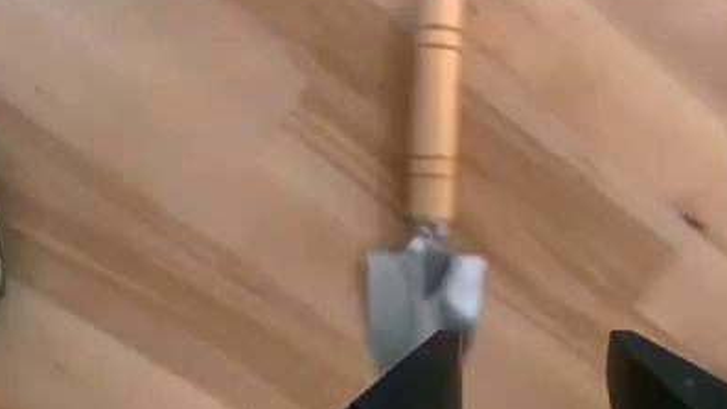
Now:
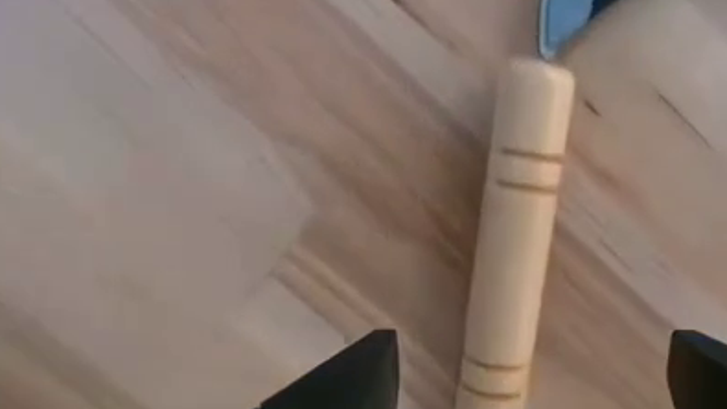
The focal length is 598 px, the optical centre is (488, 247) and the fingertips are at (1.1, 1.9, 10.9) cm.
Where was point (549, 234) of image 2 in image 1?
[458, 81]
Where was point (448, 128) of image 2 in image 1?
[387, 22]
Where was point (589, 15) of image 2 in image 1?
out of view
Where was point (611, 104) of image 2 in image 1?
[484, 6]
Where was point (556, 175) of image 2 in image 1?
[458, 41]
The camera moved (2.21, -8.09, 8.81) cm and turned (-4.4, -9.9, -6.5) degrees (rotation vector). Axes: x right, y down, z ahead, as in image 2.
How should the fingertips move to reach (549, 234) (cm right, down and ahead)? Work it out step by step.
In image 1: (458, 81)
Lens distortion: small
With the camera's turn undone = (458, 81) rotated by (4.4, 9.9, 6.5) degrees = (585, 32)
Parallax in y = 32 − 234 = -202 px
Pixels from centre = 32 − 247 = -215 px
Depth = (focal length × move down − pixels from centre × move ahead) / parallax = (598 × (-8.09) − (-215) × 8.81) / (-202) = (-4837.82 − (-1894.15)) / (-202) = -2943.67 / (-202) = 14.6 cm
Right of the camera = (x − centre x) × depth / focal length = (549 − 488) × 14.6 / 598 = 1.5 cm
Down from the camera = (y − centre y) × depth / focal length = (234 − 247) × 14.6 / 598 = -0.3 cm
Offset = (right, down, depth) − fingertips = (1.5, -0.3, 14.6) − (1.1, 1.9, 10.9) = (0.4, -2.2, 3.7) cm
Between the fingers? no
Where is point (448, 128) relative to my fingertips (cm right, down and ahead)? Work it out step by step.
In image 1: (387, 22)
Lens distortion: small
With the camera's turn undone = (387, 22) rotated by (4.4, 9.9, 6.5) degrees = (519, -34)
Parallax in y = -34 − 128 = -162 px
Pixels from centre = -34 − 247 = -281 px
Depth = (focal length × move down − pixels from centre × move ahead) / parallax = (598 × (-8.09) − (-281) × 8.81) / (-162) = (-4837.82 − (-2475.61)) / (-162) = -2362.21 / (-162) = 14.6 cm
Right of the camera = (x − centre x) × depth / focal length = (448 − 488) × 14.6 / 598 = -1.0 cm
Down from the camera = (y − centre y) × depth / focal length = (128 − 247) × 14.6 / 598 = -2.9 cm
Offset = (right, down, depth) − fingertips = (-1.0, -2.9, 14.6) − (1.1, 1.9, 10.9) = (-2.1, -4.8, 3.7) cm
Between the fingers? no
